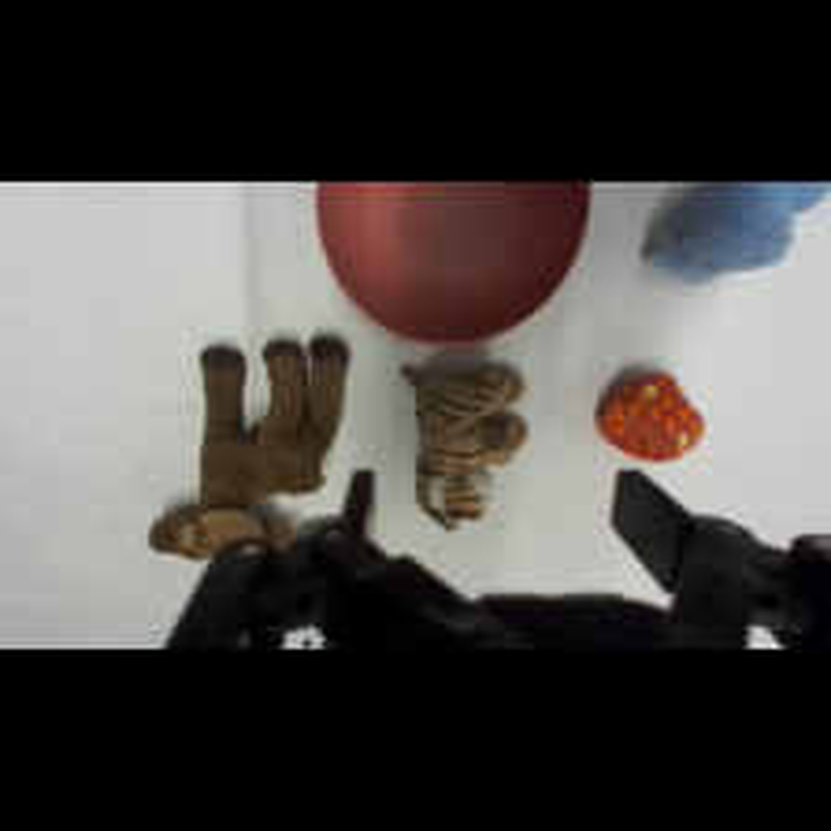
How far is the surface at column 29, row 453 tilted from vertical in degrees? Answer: 90 deg
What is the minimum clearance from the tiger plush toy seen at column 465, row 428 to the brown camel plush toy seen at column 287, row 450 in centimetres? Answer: 5.0 cm
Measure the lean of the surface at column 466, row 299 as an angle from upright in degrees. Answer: 38 deg
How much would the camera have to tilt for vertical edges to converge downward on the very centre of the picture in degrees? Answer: 19 deg
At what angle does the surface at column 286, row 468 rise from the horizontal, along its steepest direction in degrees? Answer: 3 deg
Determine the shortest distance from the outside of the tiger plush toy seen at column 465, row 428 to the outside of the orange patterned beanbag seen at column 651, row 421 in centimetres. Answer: 5.8 cm
